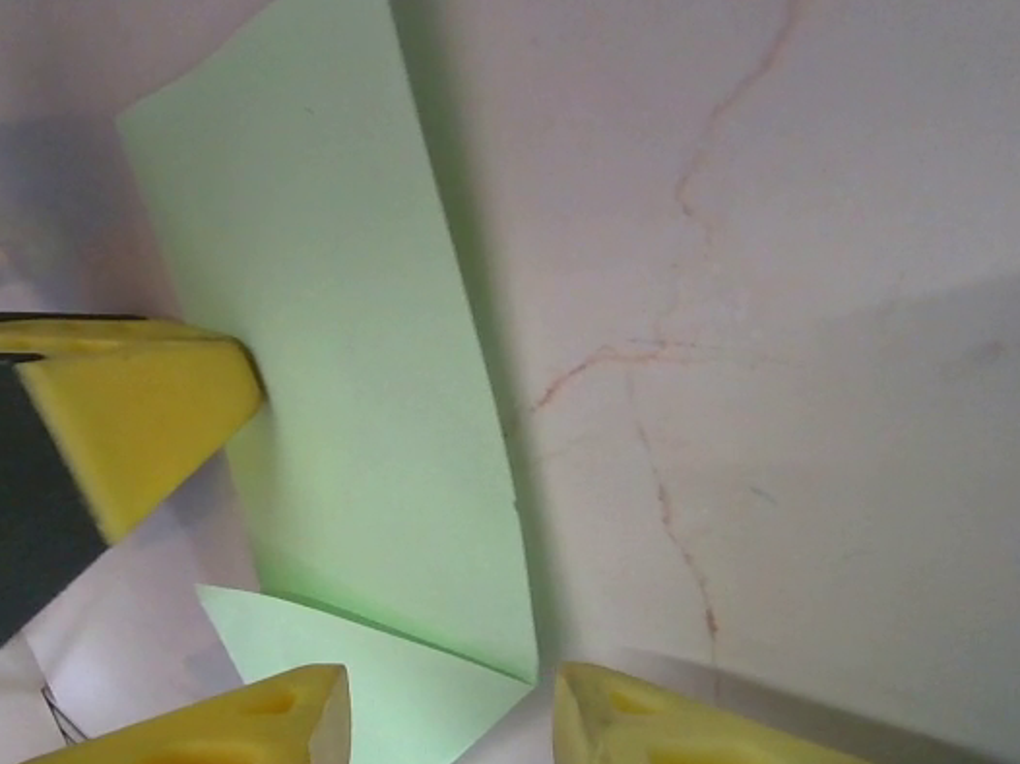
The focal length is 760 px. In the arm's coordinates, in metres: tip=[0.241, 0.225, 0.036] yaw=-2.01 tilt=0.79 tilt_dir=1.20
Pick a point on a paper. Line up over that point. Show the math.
Paper: pixel (280, 161)
Where the gripper would land: (577, 603)
Gap right in the picture ≈ -0.063 m
Gap up in the picture ≈ 0.052 m
Picture right, in the arm's axes = (cos(yaw), sin(yaw)) = (cos(-2.01), sin(-2.01)) = (-0.425, -0.905)
Picture up, in the arm's axes = (-sin(yaw), cos(yaw)) = (0.905, -0.425)
Move = gap right · picture right + gap up · picture up = -0.063 · (-0.425, -0.905) + 0.052 · (0.905, -0.425) = (0.074, 0.035) m
Target = tip + move = (0.241, 0.225) + (0.074, 0.035) = (0.315, 0.260) m
Distance to move = √(0.074² + 0.035²) = 0.082 m
Lined up before moving (within 0.02 m)? 0.082 ≥ 0.02, so no
